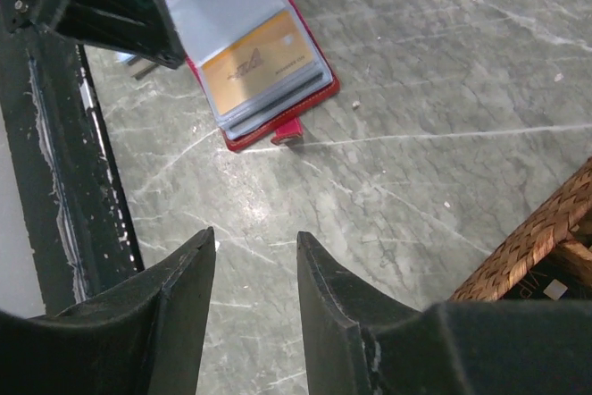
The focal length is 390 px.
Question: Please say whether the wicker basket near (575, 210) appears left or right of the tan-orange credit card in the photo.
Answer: right

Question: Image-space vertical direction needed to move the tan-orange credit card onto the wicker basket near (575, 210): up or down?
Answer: down

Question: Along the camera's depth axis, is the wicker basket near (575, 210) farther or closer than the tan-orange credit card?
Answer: closer

